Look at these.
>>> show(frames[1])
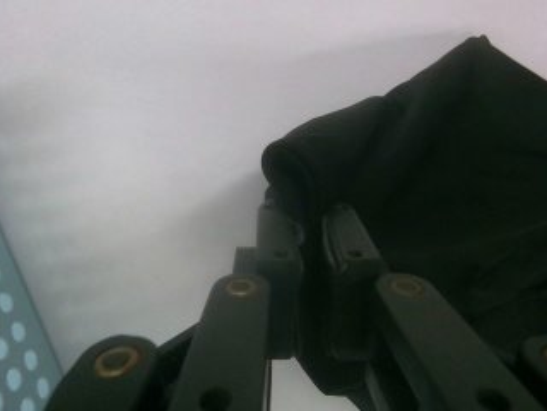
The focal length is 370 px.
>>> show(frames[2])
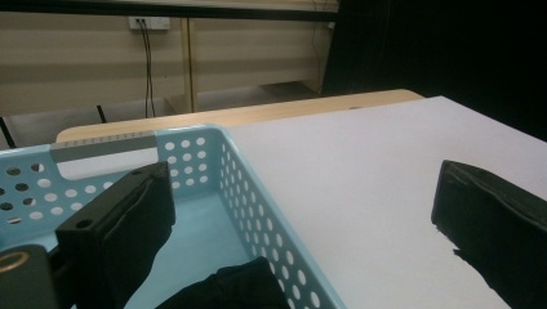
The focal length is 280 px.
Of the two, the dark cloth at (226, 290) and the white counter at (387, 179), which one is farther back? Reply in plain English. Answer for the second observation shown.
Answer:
Of the dark cloth at (226, 290) and the white counter at (387, 179), the more distant from the viewpoint is the white counter.
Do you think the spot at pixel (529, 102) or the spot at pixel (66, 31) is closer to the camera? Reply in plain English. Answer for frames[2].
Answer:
Of the two, the spot at pixel (529, 102) and the spot at pixel (66, 31), the one nearest the camera is the spot at pixel (529, 102).
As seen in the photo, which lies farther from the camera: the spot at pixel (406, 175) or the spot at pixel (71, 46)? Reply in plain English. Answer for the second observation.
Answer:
In terms of distance to the camera, between the spot at pixel (406, 175) and the spot at pixel (71, 46) the larger belongs to the spot at pixel (71, 46).
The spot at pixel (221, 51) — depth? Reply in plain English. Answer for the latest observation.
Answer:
The camera sees the spot at pixel (221, 51) at a depth of 57.9 in.
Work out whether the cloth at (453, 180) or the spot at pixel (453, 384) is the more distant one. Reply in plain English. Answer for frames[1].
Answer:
Comparing the spot at pixel (453, 384) and the cloth at (453, 180), the more distant object is the cloth at (453, 180).
